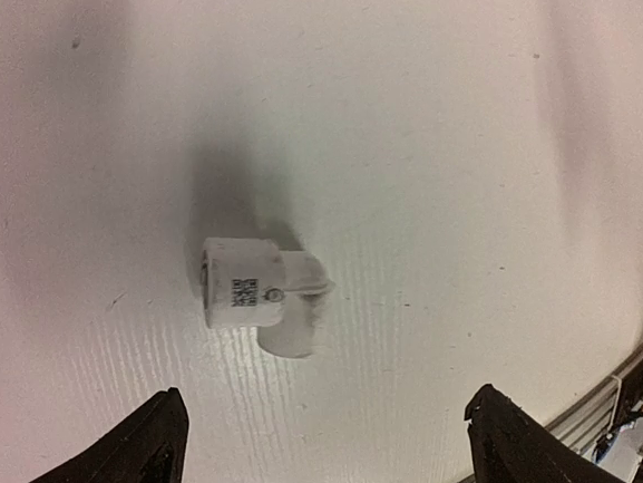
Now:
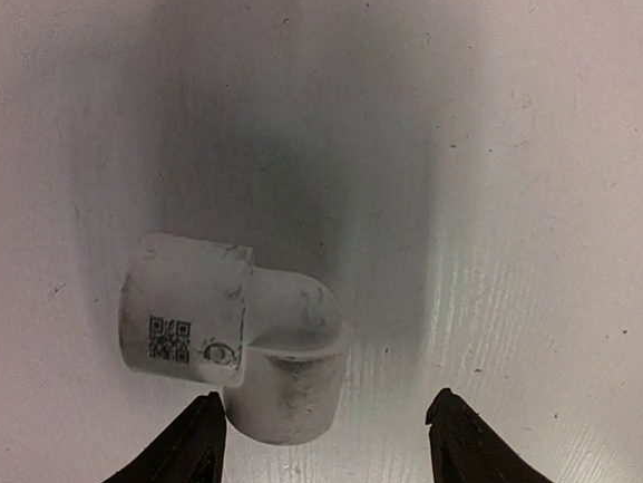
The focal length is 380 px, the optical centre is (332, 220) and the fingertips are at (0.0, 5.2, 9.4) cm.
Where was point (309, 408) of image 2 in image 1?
[321, 327]
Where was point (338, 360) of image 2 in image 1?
[332, 293]
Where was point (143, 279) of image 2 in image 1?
[222, 259]
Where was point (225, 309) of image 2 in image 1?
[275, 268]
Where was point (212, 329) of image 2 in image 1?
[270, 280]
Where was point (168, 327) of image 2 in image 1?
[244, 284]
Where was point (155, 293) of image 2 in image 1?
[232, 266]
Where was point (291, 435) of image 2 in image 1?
[312, 348]
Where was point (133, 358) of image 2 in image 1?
[220, 309]
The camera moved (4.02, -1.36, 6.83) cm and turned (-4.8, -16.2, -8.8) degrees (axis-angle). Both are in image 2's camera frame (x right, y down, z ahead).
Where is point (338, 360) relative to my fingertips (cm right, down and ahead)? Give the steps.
In image 1: (332, 293)
Lens distortion: small
Corrected for the turn = (332, 293) rotated by (4.8, 16.2, 8.8) degrees = (432, 270)
Shift in x = 432 − 338 = 94 px
Pixels from centre = 432 − 332 = 100 px
Depth = (focal length × move right − pixels from centre × move ahead) / shift = (380 × 4.02 − 100 × 6.83) / 94 = (1527.6 − 683) / 94 = 844.6 / 94 = 9.0 cm
Right of the camera ≈ 0.1 cm
Down from the camera ≈ 3.5 cm
Offset = (right, down, depth) − fingertips = (0.1, 3.5, 9.0) − (0.0, 5.2, 9.4) = (0.1, -1.7, -0.4) cm
Would the fingertips close on that exact spot? maybe
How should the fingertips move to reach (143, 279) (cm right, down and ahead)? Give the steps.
In image 1: (222, 259)
Lens distortion: noticeable, but triangulation still works here
Corrected for the turn = (222, 259) rotated by (4.8, 16.2, 8.8) degrees = (330, 218)
Shift in x = 330 − 143 = 187 px
Pixels from centre = 330 − 332 = -2 px
Depth = (focal length × move right − pixels from centre × move ahead) / shift = (380 × 4.02 − (-2) × 6.83) / 187 = (1527.6 − (-13.66)) / 187 = 1541.26 / 187 = 8.2 cm
Right of the camera ≈ -4.5 cm
Down from the camera ≈ 1.4 cm
Offset = (right, down, depth) − fingertips = (-4.5, 1.4, 8.2) − (0.0, 5.2, 9.4) = (-4.5, -3.8, -1.2) cm
Would the fingertips close on that exact spot? no
